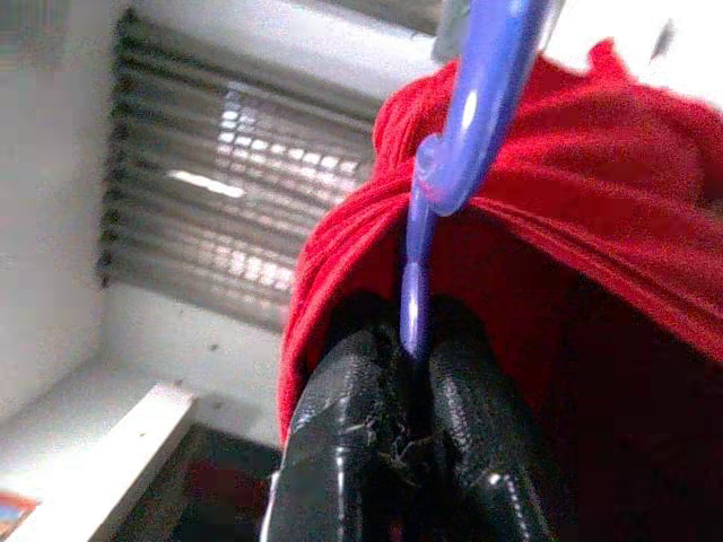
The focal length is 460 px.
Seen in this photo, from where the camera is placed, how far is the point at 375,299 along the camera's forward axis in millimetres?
83

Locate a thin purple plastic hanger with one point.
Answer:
(421,255)

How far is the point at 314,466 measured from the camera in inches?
2.25

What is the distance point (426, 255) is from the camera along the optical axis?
82 mm

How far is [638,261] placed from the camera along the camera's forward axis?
80mm

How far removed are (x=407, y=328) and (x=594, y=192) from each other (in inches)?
1.87

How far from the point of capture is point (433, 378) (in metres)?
0.070

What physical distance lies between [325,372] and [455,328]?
0.023 metres

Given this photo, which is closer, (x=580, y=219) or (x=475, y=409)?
(x=475, y=409)

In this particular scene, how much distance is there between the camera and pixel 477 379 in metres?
0.066

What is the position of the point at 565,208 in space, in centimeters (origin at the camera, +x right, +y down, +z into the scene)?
(3.9, -1.2, 8.8)

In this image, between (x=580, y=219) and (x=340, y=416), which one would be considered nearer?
(x=340, y=416)

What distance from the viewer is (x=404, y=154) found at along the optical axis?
0.358ft

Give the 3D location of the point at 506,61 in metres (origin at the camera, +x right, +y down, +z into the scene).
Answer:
(0.016, -0.023, 0.051)

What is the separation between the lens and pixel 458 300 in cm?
8.4

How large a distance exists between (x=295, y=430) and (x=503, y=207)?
55mm
